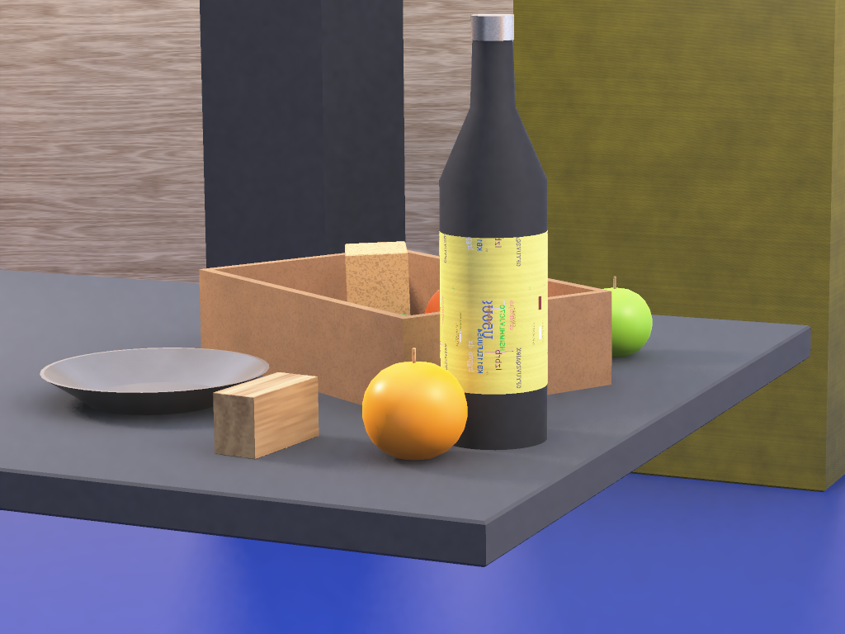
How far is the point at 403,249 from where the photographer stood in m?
1.919

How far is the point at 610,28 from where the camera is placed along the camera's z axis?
4114mm

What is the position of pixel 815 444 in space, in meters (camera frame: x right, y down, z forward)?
(0.669, 0.217, 4.081)

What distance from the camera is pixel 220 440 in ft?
5.493

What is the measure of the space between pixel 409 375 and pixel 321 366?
0.829 feet

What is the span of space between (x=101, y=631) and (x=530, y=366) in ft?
5.919

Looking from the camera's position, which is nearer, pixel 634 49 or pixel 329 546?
pixel 329 546

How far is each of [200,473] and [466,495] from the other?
0.627 ft

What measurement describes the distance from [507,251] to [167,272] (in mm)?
3794

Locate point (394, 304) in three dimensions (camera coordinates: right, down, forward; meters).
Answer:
(-0.023, -0.010, 1.906)

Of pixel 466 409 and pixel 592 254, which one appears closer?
pixel 466 409

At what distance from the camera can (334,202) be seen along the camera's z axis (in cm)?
422.4

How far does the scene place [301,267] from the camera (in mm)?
2064

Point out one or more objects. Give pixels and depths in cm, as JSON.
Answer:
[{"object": "bottle", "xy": [495, 256], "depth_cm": 165.9}, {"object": "box", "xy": [378, 276], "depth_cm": 190.2}]

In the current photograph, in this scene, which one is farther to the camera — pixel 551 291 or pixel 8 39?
pixel 8 39

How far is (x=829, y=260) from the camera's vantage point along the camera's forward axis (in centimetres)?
401.8

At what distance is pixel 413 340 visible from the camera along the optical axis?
1783mm

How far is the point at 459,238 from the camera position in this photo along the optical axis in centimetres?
166.6
